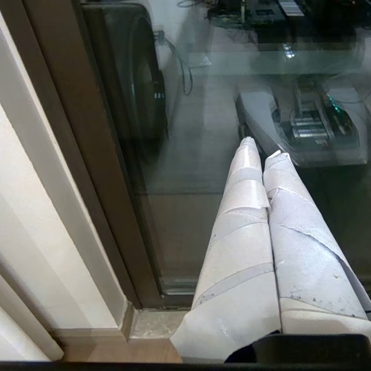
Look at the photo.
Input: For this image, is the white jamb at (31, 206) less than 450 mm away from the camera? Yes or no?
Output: no
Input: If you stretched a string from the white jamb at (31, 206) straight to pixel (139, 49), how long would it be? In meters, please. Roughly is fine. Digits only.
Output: 0.34
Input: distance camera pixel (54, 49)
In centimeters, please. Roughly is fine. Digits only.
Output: 53
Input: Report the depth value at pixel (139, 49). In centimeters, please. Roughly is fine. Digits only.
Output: 55
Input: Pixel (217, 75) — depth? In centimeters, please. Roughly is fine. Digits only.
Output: 57
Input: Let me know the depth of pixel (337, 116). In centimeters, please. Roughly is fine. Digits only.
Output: 59
